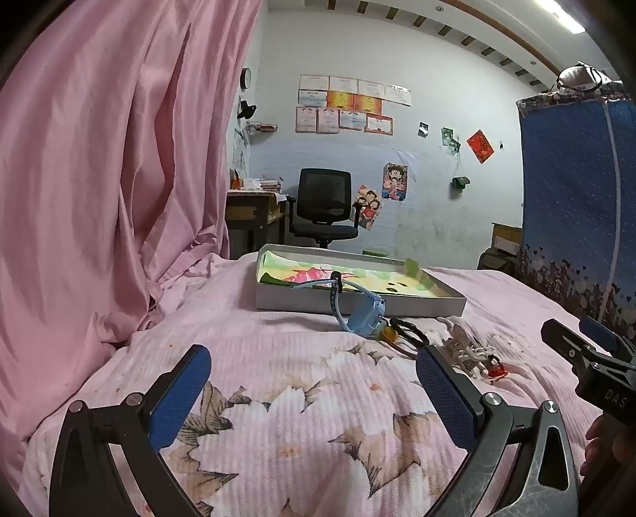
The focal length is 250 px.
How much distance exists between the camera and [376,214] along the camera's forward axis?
89.16 inches

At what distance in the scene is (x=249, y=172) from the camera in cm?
209.3

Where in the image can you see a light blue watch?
(364, 318)

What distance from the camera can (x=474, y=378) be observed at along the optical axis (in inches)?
8.37

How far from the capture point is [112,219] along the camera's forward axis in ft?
1.086

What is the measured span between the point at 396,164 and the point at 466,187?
0.861m

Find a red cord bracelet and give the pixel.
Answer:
(497, 372)

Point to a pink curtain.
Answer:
[111,179]

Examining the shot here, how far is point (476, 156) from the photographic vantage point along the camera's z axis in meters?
2.060

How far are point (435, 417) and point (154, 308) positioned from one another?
23.93 inches

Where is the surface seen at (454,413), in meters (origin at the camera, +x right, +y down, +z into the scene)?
(0.050, 0.048, 0.066)

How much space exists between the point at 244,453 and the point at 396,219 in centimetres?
242.5

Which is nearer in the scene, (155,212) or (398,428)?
(398,428)

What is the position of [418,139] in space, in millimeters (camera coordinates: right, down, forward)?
(1053, -1393, 2038)

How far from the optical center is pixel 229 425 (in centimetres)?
12.6

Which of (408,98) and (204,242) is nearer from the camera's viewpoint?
(204,242)

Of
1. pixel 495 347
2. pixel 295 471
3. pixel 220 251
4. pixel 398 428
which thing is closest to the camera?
pixel 295 471

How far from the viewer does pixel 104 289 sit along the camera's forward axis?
0.329m

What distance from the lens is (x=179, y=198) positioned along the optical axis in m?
0.761

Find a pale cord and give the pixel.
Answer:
[469, 352]

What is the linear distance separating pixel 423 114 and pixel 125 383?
2.847 m
